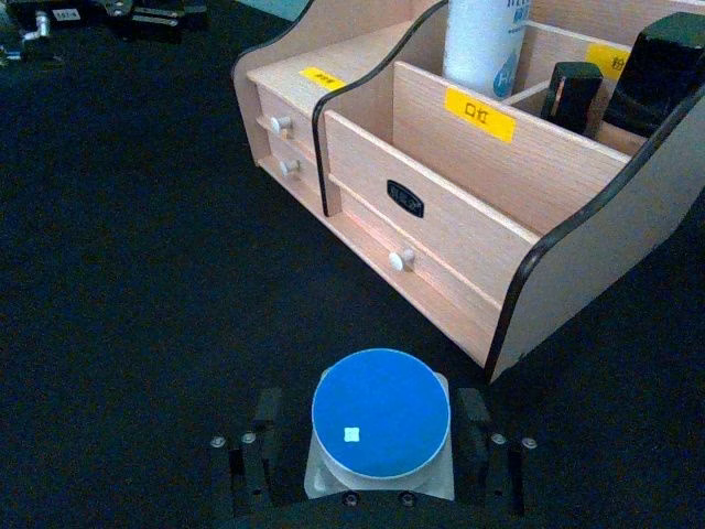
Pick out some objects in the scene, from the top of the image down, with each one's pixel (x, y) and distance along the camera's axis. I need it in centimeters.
- white bottle: [484, 38]; 23.4 cm
- black box: [665, 63]; 17.5 cm
- black box: [573, 87]; 21.0 cm
- wooden storage organizer: [499, 222]; 18.6 cm

